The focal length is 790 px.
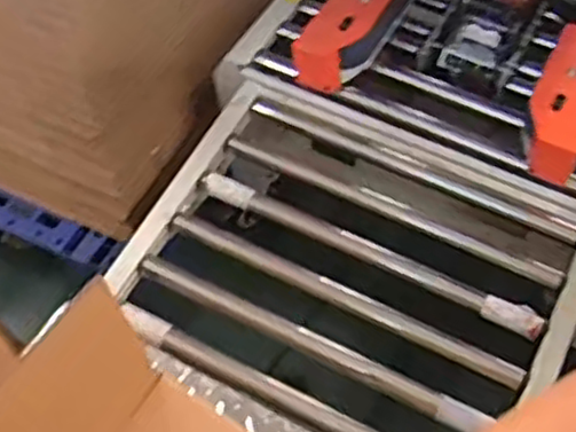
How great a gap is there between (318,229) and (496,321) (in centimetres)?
27.5

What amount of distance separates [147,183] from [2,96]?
0.275 metres

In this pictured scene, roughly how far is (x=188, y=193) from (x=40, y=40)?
30.6cm

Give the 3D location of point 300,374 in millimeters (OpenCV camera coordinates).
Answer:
(19, 222, 1139)

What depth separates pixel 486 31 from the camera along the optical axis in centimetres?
128.3

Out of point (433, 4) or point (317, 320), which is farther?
point (433, 4)

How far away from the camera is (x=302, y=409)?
997 mm

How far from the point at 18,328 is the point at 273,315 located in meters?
0.876

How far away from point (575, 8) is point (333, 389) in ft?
1.978

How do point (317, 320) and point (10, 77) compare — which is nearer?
point (317, 320)

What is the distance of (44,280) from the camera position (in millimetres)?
1756

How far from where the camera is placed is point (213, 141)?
3.964ft

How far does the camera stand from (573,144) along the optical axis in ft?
3.523

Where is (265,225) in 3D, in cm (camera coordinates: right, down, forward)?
(-3.1, 1.2, 114.0)

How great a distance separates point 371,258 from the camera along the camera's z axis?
3.574 feet

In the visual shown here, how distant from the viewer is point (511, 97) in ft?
4.069

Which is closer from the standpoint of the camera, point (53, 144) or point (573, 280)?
point (573, 280)

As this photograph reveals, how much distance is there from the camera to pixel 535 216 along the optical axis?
1.106 m

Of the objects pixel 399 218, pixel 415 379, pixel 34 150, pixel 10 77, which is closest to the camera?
pixel 415 379

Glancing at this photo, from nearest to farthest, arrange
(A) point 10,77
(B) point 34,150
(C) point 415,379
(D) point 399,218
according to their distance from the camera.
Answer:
(C) point 415,379 < (D) point 399,218 < (A) point 10,77 < (B) point 34,150

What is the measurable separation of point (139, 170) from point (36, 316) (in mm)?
542

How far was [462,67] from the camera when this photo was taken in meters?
1.287

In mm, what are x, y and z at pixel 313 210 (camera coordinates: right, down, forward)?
(37, -9, 1145)
